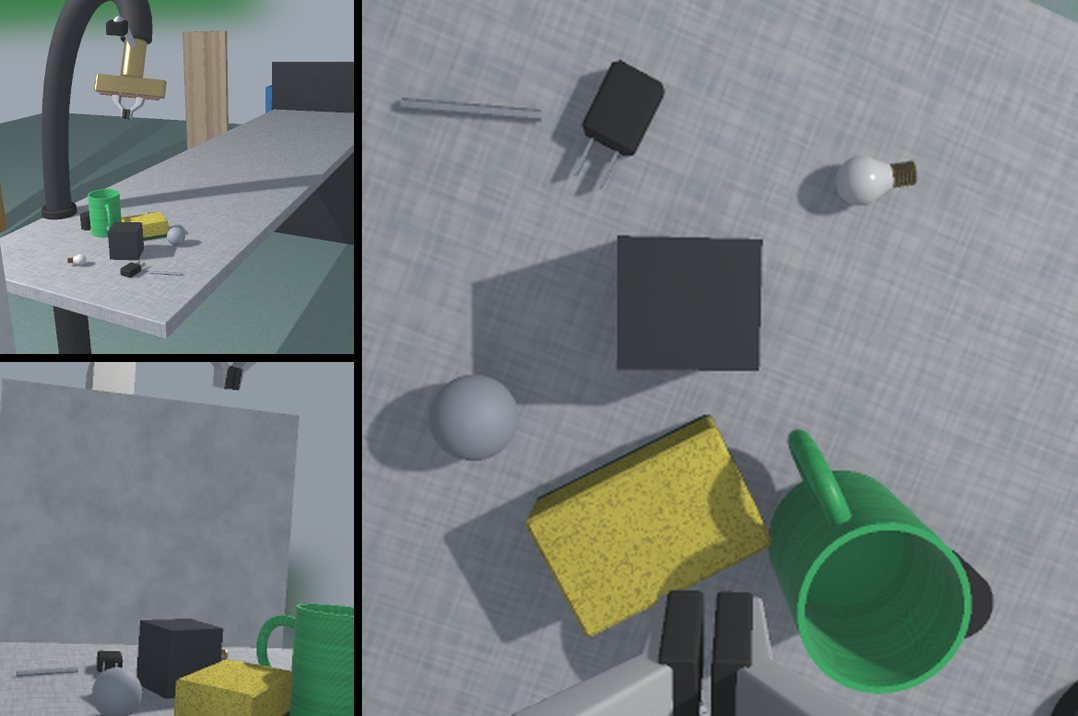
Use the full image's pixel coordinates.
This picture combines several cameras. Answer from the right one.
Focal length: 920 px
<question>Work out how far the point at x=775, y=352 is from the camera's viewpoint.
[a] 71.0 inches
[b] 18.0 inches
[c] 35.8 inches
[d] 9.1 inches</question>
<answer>b</answer>
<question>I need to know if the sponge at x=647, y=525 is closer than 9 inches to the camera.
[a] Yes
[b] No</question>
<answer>b</answer>
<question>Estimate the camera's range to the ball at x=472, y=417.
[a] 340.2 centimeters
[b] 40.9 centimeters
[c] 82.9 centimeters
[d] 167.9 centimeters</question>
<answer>b</answer>
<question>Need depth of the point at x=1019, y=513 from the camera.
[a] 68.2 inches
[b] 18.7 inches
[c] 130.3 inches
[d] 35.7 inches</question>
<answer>b</answer>
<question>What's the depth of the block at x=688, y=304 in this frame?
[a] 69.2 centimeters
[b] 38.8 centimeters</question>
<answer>b</answer>
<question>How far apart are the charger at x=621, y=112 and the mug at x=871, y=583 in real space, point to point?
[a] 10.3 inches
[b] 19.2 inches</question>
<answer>a</answer>
